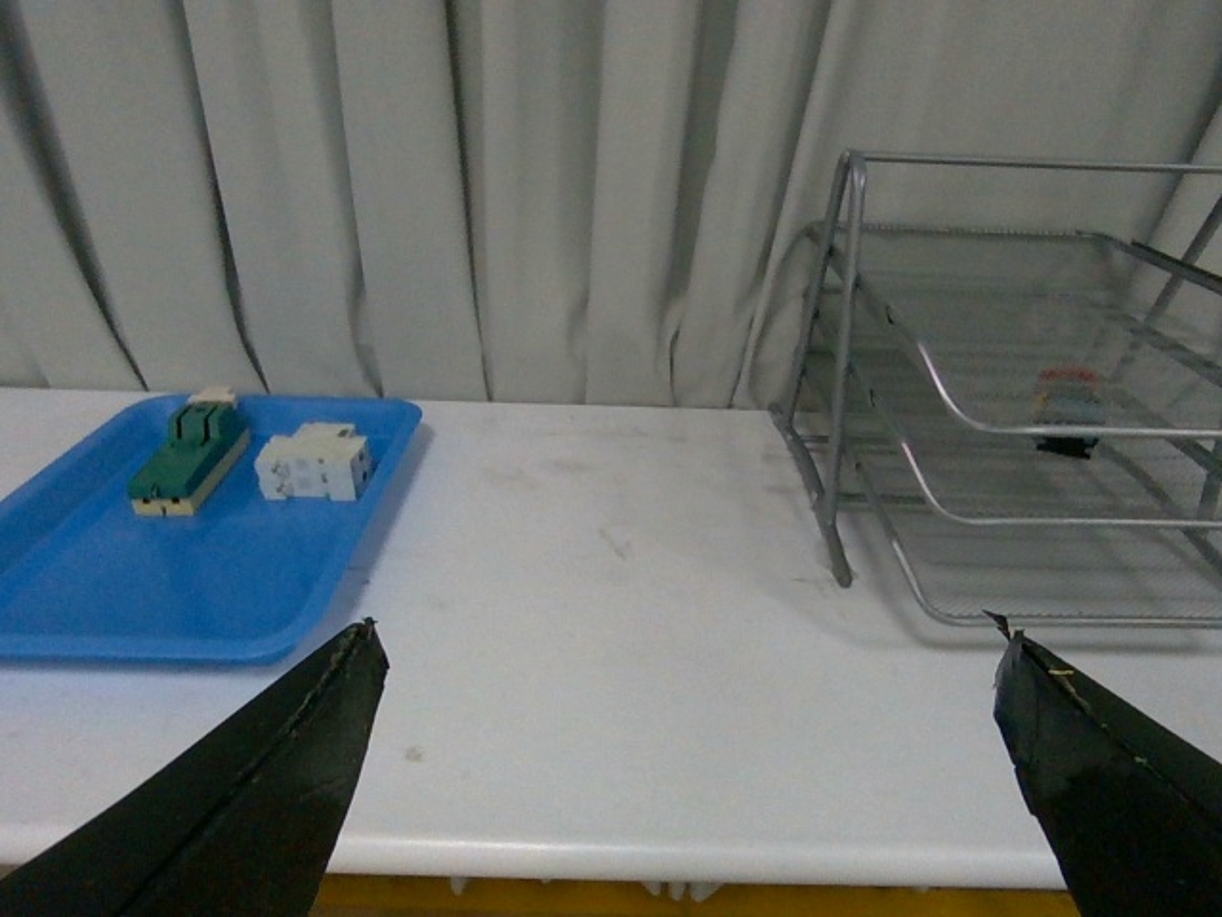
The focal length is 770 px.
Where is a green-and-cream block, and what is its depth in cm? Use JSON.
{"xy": [186, 453], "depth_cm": 58.1}
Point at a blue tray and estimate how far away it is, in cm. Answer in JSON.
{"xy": [189, 554], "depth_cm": 53.1}
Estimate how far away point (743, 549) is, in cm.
55.4
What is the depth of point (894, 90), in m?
0.57
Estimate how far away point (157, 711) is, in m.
0.42
